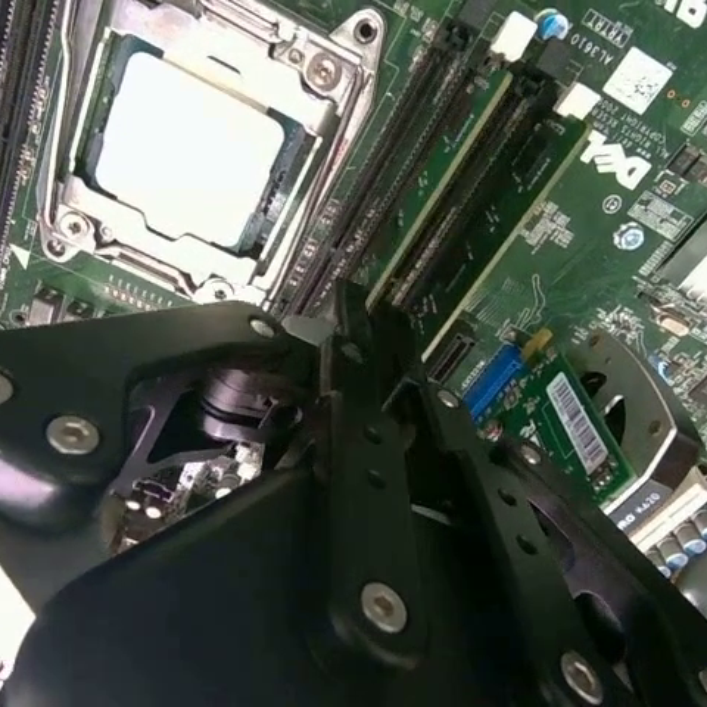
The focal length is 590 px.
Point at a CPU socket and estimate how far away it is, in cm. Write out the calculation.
Pixel: (221, 111)
Edge pixels: (74, 121), (342, 164)
Size in pixels = sqrt((342 - 74)^2 + (164 - 121)^2) = 271 px
Physical size: about 7.2 cm
Distance = focal length * physical size / size in pixels = 590 * 7.2 / 271 = 15.7 cm
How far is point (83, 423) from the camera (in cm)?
7.5
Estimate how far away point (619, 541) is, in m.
0.104
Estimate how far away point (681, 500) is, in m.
0.200
